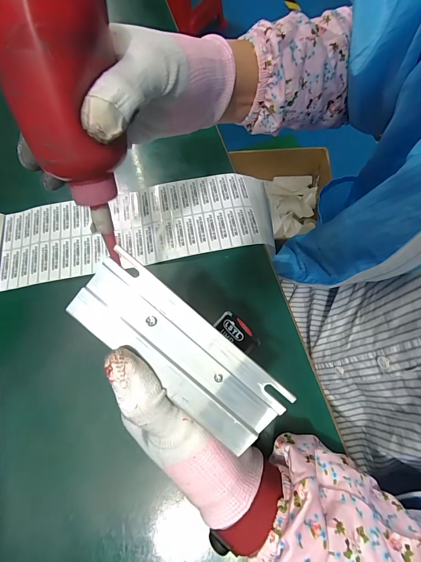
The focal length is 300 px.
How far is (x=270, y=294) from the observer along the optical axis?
0.32m

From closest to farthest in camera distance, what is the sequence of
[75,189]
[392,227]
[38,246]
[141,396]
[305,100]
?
[141,396], [75,189], [392,227], [305,100], [38,246]

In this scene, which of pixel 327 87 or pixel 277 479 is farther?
pixel 327 87

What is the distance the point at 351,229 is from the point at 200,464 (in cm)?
23.8

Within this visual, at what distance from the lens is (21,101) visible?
15.1 centimetres

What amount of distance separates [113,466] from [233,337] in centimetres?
18.3

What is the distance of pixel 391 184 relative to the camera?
226 millimetres

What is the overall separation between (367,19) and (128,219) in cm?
29.0

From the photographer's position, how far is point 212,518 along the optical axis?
0.601ft

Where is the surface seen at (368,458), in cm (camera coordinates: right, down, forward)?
(17.5, 19.6, 34.0)

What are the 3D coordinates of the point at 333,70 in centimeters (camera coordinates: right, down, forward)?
(10.7, -18.4, 26.4)

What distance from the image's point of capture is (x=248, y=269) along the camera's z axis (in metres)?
0.33

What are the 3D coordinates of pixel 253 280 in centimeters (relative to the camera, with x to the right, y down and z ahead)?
(4.6, -0.1, 32.4)

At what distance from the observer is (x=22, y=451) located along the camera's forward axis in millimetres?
272

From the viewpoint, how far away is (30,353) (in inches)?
12.07

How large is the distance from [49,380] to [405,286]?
32.8 cm

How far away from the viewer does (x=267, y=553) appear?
0.18 metres

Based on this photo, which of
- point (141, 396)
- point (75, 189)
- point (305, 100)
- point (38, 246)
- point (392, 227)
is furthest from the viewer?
point (38, 246)

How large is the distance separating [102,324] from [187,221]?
0.663 feet

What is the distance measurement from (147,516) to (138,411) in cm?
15.4

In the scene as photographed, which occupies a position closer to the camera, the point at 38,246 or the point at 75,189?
the point at 75,189

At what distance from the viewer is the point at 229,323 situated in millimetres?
187

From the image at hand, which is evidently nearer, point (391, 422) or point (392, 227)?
point (392, 227)
